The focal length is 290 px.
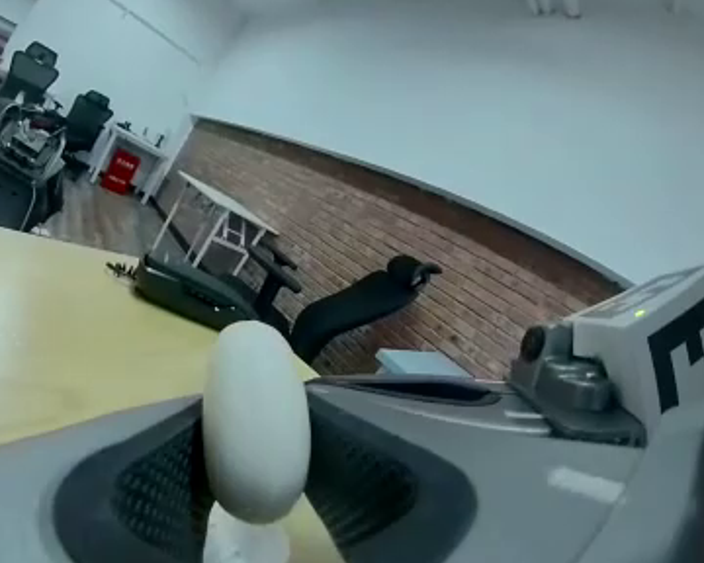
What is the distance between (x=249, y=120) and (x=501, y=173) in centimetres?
225.8

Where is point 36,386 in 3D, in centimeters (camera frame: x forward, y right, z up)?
(11.3, -19.0, -7.6)

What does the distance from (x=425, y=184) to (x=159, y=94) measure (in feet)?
12.31

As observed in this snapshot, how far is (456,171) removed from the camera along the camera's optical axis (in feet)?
4.91

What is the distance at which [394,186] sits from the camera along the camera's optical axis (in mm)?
1789

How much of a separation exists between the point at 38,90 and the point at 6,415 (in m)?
3.56

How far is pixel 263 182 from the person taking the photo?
2351 mm

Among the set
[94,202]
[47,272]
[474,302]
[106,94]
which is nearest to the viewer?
[47,272]

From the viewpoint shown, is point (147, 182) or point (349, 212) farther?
point (147, 182)

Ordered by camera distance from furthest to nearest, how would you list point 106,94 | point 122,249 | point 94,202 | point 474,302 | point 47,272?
1. point 106,94
2. point 94,202
3. point 122,249
4. point 474,302
5. point 47,272

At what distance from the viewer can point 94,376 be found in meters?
0.16

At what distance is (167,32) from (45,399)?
180.71 inches

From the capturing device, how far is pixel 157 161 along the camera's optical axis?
3.24 m

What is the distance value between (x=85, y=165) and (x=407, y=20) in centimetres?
393.0

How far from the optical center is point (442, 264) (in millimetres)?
1558

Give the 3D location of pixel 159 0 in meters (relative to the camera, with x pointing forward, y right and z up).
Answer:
(2.211, -2.129, 3.601)

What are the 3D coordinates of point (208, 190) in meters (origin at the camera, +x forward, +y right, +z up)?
(1.877, -1.008, 0.661)

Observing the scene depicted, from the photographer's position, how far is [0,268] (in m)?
0.14

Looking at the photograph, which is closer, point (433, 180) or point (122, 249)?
point (433, 180)

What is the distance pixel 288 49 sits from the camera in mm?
2470

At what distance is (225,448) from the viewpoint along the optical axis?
0.233ft

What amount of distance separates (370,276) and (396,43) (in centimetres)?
170.5
